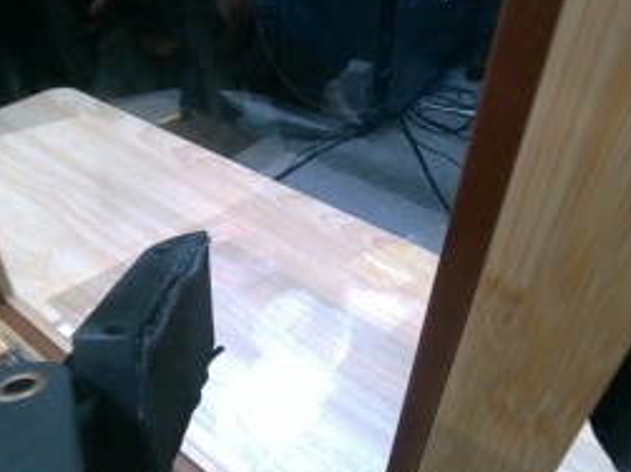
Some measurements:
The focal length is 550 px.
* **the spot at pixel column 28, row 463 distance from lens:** 52 millimetres
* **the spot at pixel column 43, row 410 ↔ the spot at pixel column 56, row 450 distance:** 7 millimetres
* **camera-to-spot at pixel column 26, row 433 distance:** 56 millimetres
